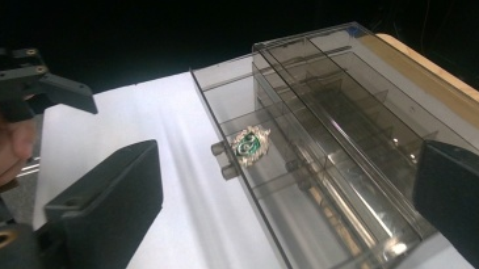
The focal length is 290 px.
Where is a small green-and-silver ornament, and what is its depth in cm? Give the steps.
Pixel: (249, 144)
Opposite edges: (243, 130), (261, 157)
Size in pixels = √((261 - 243)² + (157 - 130)²) = 32 px
Actual size ≈ 2.8 cm
Depth = focal length × actual size / size in pixels = 290 × 2.8 / 32 = 25.4 cm
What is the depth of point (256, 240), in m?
0.267
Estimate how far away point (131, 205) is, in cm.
7.3
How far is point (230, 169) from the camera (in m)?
0.215
